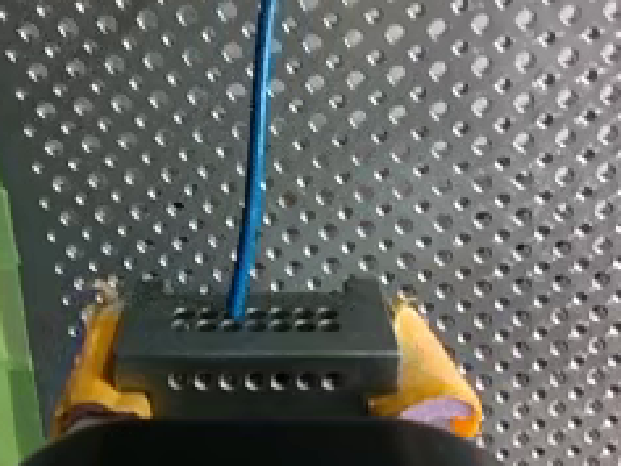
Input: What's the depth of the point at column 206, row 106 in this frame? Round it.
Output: 40 cm
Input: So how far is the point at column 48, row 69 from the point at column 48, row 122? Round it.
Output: 3 cm
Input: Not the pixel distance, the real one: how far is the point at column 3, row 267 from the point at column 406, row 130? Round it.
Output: 23 cm
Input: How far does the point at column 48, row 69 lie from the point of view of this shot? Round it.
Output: 39 cm
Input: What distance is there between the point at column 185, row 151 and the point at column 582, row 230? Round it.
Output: 21 cm
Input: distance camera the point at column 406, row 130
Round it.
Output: 41 cm
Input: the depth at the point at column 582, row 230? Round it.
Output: 43 cm
